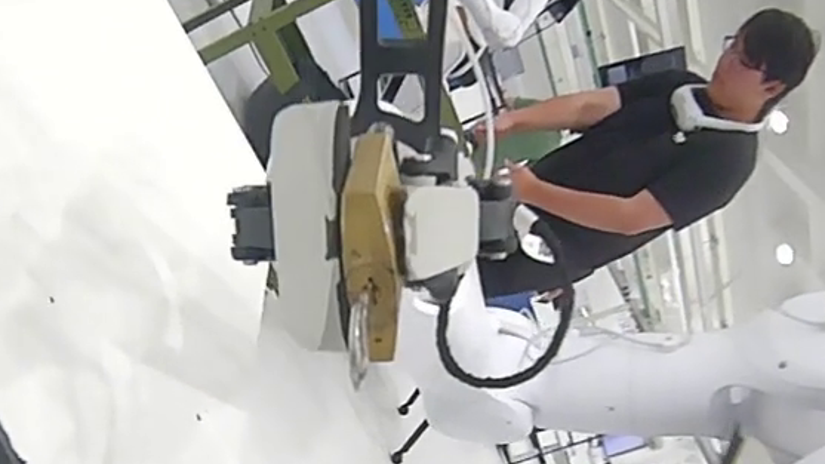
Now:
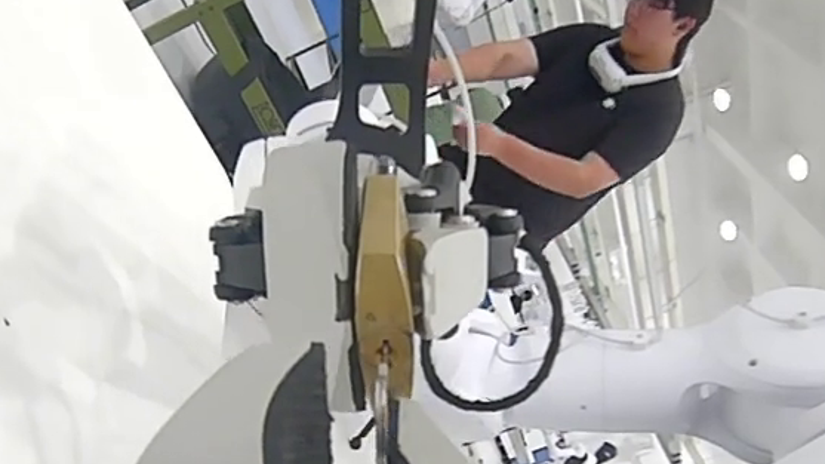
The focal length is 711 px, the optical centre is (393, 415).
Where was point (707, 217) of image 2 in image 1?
[763, 240]
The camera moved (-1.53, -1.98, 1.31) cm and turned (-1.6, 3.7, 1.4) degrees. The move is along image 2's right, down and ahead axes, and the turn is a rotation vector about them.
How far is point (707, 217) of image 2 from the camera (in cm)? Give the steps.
Same point in image 1: (763, 240)
Lens distortion: small
Corrected for the turn = (763, 240) rotated by (1.6, -3.7, -1.4) degrees = (704, 216)
Shift in x = 704 - 707 = -3 px, too small to triangulate
Depth by eye ~ 537.0 cm
